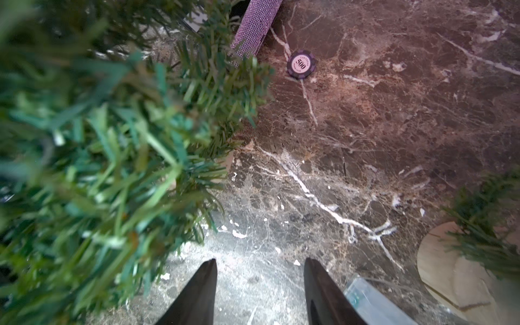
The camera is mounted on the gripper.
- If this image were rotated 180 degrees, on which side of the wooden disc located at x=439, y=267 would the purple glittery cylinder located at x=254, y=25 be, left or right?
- right
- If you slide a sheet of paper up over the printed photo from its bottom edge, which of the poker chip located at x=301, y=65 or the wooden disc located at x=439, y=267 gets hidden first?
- the wooden disc
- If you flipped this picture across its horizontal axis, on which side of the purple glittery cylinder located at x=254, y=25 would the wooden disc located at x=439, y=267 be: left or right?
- right
